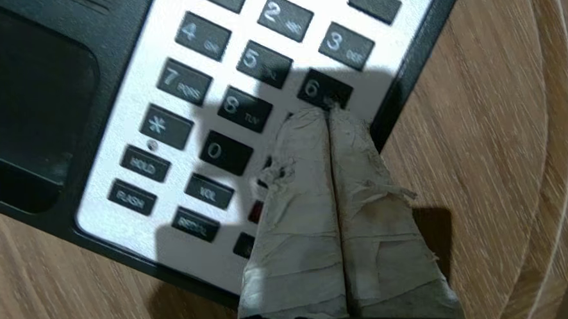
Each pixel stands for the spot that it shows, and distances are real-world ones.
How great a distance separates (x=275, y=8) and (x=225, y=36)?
1.7 cm

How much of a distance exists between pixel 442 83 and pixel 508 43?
0.032m

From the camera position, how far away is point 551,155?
0.562ft

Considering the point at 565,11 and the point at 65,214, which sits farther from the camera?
the point at 565,11

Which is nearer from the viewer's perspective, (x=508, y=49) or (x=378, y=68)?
(x=378, y=68)

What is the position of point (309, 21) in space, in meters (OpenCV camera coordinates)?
(0.008, -0.041, 0.120)

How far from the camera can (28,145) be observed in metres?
0.140

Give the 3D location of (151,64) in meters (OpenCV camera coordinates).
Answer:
(-0.040, -0.029, 0.123)

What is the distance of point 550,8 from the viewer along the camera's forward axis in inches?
6.44

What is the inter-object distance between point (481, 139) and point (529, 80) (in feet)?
0.106

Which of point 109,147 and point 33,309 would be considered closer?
point 109,147

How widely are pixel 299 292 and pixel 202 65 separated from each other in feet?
0.255

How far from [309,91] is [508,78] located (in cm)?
9.8

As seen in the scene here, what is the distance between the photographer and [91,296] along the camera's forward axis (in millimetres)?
172

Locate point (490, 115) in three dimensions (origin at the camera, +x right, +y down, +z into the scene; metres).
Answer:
(0.087, -0.018, 0.171)

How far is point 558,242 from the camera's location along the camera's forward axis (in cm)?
17.0

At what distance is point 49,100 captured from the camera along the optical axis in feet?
0.440

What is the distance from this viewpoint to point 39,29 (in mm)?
127

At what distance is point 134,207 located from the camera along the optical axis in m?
0.134

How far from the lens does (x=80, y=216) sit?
0.136m
